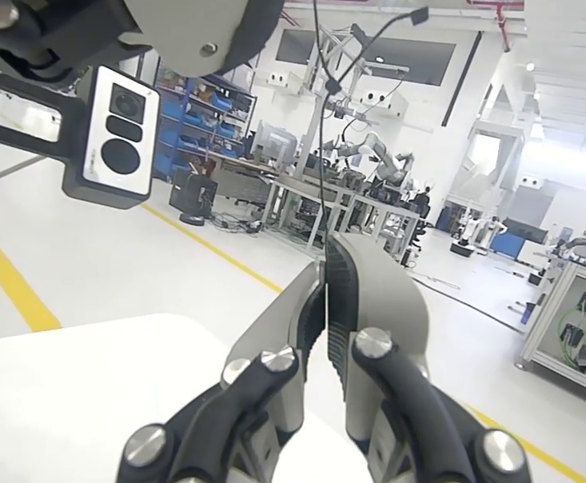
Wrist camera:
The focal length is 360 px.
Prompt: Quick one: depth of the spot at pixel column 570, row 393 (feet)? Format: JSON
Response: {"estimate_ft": 8.1}

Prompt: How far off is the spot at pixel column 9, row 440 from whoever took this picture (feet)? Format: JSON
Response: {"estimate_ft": 1.0}

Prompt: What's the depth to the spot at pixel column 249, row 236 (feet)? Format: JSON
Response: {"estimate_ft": 13.1}

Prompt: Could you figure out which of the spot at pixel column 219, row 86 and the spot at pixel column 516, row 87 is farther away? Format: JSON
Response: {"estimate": "spot at pixel column 516, row 87"}

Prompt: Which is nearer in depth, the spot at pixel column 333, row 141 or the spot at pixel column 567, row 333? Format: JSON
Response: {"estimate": "spot at pixel column 567, row 333"}

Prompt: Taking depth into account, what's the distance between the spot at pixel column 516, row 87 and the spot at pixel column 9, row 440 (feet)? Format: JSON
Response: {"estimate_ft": 27.1}

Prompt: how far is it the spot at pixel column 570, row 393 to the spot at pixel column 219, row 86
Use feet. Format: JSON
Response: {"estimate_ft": 18.4}

